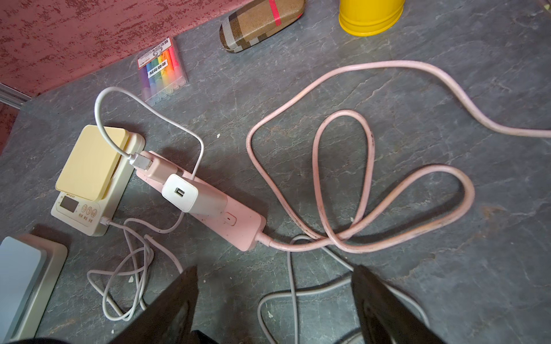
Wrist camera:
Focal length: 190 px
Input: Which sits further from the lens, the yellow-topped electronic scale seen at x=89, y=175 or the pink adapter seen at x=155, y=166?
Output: The yellow-topped electronic scale.
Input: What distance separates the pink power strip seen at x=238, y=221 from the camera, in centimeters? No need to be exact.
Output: 24 cm.
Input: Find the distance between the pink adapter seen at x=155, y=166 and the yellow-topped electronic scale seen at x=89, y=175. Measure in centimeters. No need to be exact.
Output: 20 cm.
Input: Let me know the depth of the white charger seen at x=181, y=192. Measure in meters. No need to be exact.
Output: 0.20 m.
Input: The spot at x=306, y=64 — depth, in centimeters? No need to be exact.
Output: 31 cm.
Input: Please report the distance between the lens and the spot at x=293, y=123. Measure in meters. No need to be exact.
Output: 0.29 m.
